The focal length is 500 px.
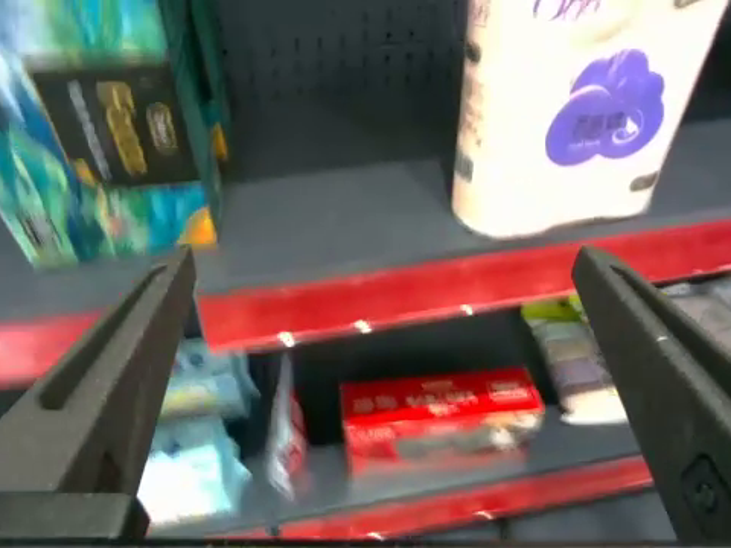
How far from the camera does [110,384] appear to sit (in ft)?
0.262

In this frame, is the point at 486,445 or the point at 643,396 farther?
the point at 486,445

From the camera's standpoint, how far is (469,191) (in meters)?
0.366

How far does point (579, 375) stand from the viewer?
74.8 centimetres

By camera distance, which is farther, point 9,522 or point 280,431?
point 280,431

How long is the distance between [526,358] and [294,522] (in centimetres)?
43.6

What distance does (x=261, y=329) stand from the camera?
0.349m

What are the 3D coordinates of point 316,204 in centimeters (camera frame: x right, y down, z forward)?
(-4.3, -5.7, 41.7)

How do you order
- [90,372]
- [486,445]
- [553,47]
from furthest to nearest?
[486,445], [553,47], [90,372]

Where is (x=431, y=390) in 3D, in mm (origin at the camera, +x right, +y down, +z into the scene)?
(81, 147, 627)

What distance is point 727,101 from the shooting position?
54.5cm

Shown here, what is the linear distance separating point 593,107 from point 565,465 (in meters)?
0.531

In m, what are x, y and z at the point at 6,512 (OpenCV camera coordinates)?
(-0.045, 0.030, 0.060)

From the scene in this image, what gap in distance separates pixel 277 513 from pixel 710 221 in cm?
56.7

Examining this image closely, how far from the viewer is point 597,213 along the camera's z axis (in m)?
0.375

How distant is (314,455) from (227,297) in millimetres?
428

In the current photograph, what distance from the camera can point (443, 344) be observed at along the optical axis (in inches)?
32.98

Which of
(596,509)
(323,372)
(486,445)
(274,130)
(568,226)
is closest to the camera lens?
(568,226)

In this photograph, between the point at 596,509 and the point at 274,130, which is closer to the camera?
the point at 274,130

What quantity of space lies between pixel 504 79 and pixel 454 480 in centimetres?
53.1

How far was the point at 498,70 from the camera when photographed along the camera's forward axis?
30.5cm

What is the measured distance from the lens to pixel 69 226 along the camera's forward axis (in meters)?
0.345

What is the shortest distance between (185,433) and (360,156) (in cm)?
40.7
